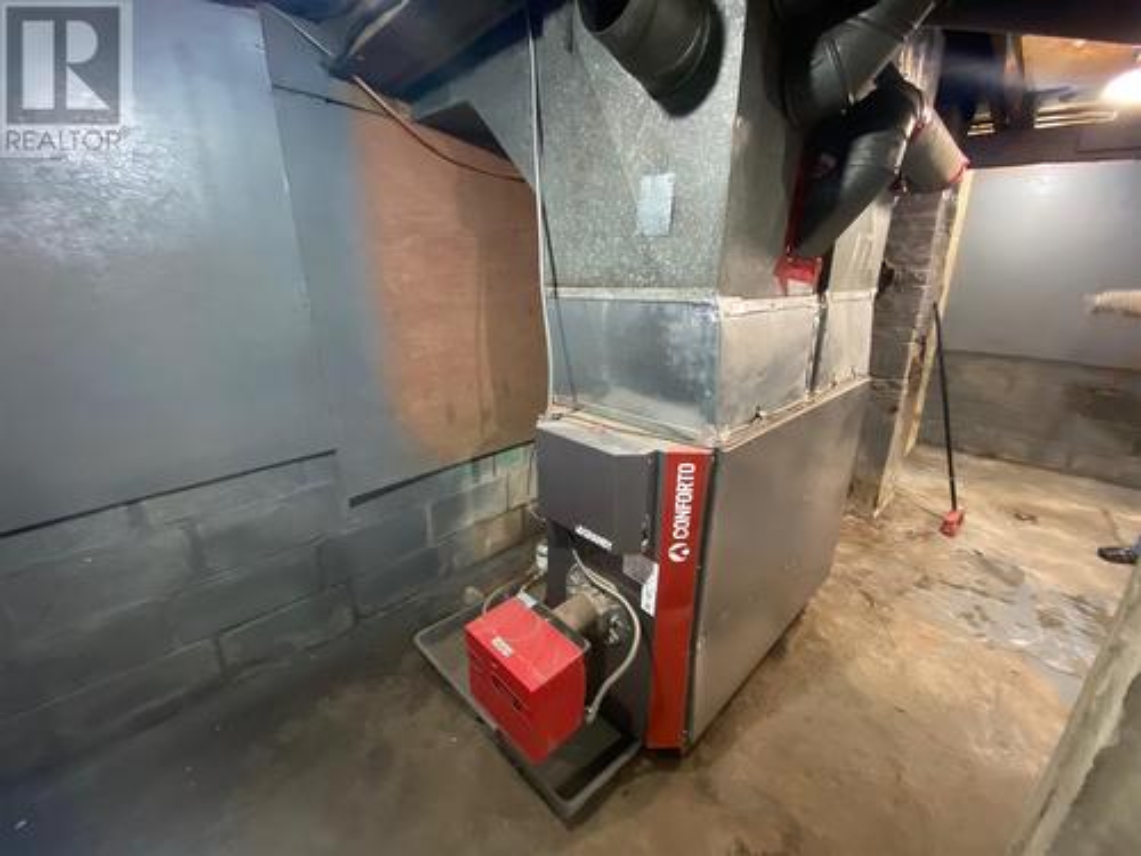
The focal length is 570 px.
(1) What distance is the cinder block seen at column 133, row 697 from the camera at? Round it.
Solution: 109 centimetres
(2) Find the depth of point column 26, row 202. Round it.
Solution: 86 centimetres
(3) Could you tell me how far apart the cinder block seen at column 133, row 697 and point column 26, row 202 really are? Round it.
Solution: 89 centimetres
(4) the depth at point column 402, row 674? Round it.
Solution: 126 centimetres
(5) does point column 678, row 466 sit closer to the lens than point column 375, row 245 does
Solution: Yes
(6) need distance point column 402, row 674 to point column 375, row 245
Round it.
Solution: 92 centimetres
